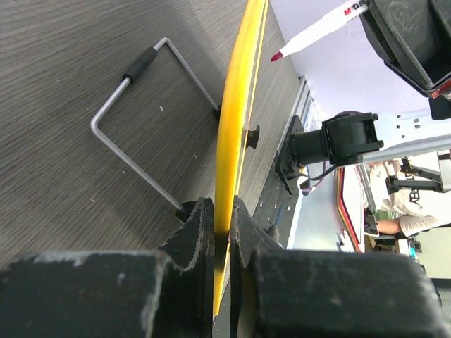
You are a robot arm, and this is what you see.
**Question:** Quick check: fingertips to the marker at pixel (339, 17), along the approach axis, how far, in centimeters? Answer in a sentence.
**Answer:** The approach-axis offset between the TCP and the marker at pixel (339, 17) is 7.7 centimeters.

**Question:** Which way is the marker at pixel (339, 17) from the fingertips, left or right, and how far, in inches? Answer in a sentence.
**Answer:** The horizontal offset in the image from the tool tip to the marker at pixel (339, 17) is 2.6 inches to the right.

